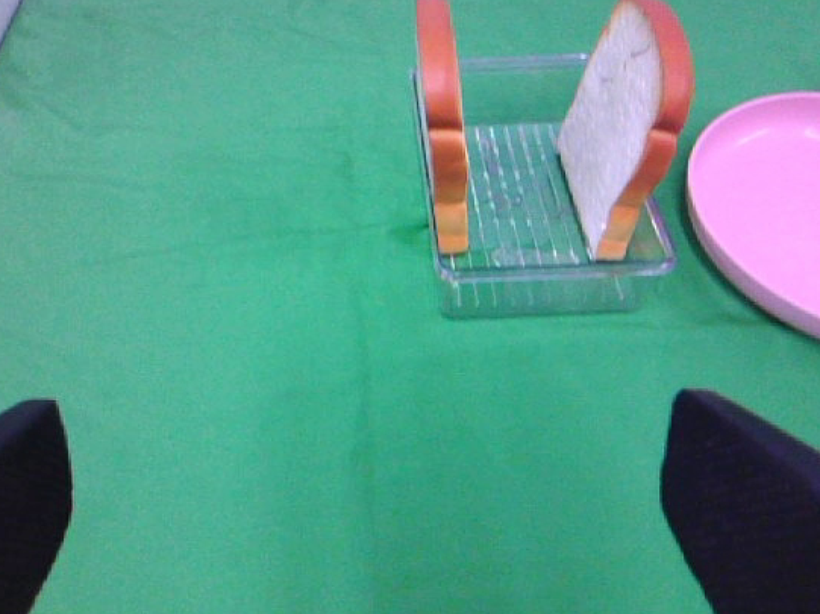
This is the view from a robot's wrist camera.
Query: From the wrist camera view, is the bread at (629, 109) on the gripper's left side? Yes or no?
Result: No
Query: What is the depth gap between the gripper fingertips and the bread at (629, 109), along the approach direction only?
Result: 32.4 cm
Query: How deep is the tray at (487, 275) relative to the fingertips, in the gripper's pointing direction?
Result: 28.6 cm
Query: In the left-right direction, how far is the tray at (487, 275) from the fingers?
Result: 7.3 cm right
